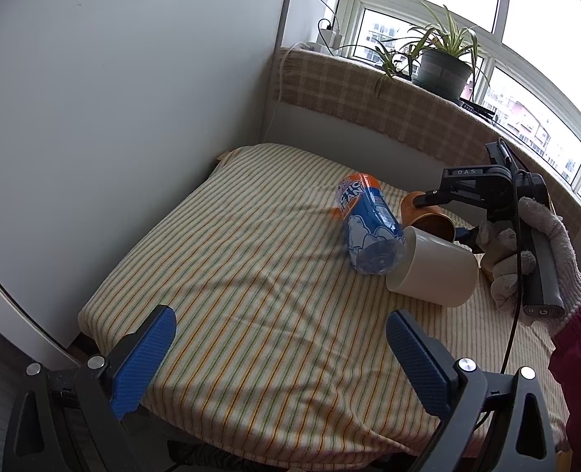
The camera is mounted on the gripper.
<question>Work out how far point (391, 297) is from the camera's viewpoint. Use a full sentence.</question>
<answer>From where the picture was taken, point (391, 297) is about 0.261 m away.</answer>
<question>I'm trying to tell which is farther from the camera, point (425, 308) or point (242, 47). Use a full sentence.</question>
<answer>Comparing how far point (425, 308) and point (242, 47) are from the camera, the farther is point (242, 47).</answer>
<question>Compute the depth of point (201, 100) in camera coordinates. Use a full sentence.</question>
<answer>Point (201, 100) sits 0.342 m from the camera.</answer>
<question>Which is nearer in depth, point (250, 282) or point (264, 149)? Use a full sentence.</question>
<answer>In this photo, of point (250, 282) and point (264, 149), the one closer to the camera is point (250, 282).</answer>
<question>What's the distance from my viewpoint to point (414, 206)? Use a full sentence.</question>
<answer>Seen from the camera, point (414, 206) lies at a depth of 0.300 m.</answer>
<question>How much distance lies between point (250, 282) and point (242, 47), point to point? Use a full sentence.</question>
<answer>Taking depth into account, point (250, 282) and point (242, 47) are 0.397 m apart.</answer>
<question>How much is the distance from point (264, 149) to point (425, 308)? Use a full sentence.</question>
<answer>A straight line from point (264, 149) to point (425, 308) would be 0.376 m long.</answer>
